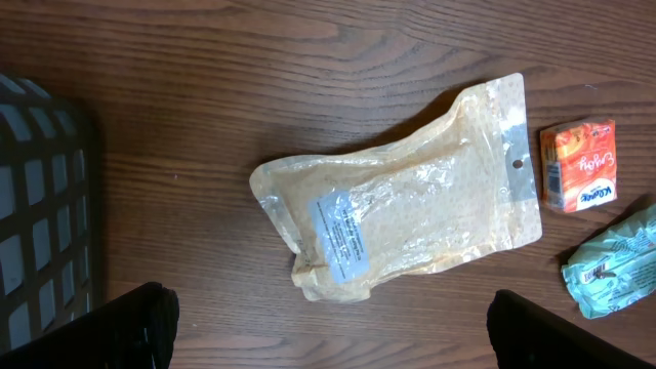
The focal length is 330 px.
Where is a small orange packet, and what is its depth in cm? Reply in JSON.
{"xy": [577, 142], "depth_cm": 28.0}
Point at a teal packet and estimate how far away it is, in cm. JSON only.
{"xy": [609, 272], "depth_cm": 32.0}
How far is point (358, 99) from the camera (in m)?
0.276
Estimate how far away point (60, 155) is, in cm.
19.8
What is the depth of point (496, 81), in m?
0.260
